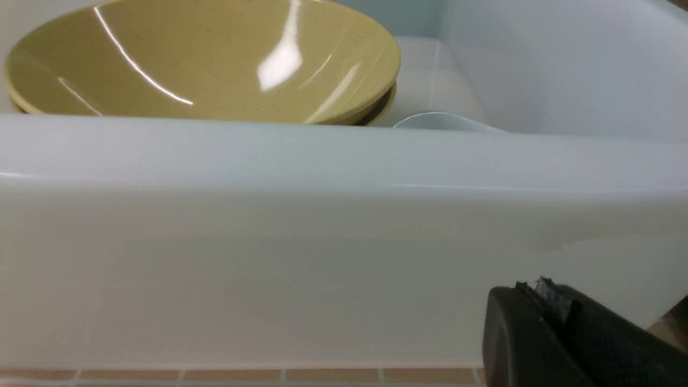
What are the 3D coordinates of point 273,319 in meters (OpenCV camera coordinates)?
(-0.030, 0.050, 0.203)

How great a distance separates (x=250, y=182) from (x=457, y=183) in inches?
2.35

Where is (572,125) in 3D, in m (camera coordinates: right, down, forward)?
(0.148, -0.049, 0.319)

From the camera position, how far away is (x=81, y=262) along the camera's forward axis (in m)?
0.163

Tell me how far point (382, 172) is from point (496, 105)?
0.330 meters

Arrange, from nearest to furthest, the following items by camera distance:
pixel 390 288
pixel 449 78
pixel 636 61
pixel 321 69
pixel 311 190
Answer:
pixel 311 190, pixel 390 288, pixel 636 61, pixel 321 69, pixel 449 78

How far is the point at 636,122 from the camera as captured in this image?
0.261 meters

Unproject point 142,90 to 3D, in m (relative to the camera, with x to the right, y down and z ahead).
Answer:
(-0.143, -0.076, 0.341)

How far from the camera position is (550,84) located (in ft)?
1.150

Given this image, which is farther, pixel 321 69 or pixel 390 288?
pixel 321 69

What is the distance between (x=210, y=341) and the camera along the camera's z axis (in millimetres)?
216

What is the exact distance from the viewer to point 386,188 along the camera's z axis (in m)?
0.141

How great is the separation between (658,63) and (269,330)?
0.770 feet

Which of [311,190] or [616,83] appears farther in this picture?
[616,83]

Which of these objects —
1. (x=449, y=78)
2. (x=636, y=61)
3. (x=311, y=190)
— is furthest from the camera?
(x=449, y=78)

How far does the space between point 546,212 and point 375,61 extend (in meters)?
0.190

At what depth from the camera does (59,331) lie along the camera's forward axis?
0.203 m

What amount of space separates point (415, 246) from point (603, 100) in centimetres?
19.5

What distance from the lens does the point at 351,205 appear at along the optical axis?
0.144m

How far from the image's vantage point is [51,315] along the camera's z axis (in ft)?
0.626

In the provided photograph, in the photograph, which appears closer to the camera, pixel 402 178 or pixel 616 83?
pixel 402 178

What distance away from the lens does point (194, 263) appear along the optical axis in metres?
0.168

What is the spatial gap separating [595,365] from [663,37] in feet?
0.748
